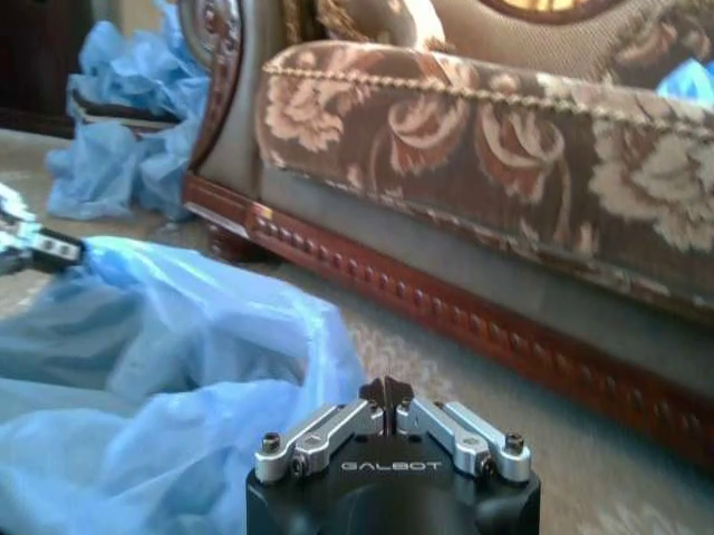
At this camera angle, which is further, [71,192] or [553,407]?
[71,192]

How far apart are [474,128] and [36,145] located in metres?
1.646

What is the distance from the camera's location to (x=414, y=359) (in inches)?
32.06

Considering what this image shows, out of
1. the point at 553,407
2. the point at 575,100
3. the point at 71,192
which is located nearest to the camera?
the point at 575,100

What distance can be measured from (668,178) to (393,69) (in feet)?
1.429

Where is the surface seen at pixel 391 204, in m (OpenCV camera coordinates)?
(0.057, -0.098, 0.675)

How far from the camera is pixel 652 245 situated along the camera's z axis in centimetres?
50.2

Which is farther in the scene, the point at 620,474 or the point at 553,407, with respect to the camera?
the point at 553,407

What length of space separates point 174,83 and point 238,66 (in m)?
0.569

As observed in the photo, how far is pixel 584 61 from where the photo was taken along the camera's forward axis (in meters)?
1.249

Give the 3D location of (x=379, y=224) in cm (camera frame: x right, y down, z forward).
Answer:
(4.1, -8.0, 77.0)

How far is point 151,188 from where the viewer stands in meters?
1.087

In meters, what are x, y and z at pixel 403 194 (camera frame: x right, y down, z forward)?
(0.077, -0.108, 0.651)

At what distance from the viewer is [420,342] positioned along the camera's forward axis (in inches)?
34.25

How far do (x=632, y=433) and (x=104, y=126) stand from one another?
1451 mm

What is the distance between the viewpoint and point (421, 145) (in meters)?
0.625

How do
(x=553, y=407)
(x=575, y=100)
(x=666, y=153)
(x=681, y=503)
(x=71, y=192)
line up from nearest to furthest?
1. (x=666, y=153)
2. (x=575, y=100)
3. (x=681, y=503)
4. (x=553, y=407)
5. (x=71, y=192)

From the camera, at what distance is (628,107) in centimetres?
52.4

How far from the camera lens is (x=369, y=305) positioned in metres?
0.963

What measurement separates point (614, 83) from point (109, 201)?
141.9cm

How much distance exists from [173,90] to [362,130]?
0.930 meters

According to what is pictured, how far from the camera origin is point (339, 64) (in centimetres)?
69.2

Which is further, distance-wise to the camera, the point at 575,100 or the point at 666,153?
the point at 575,100
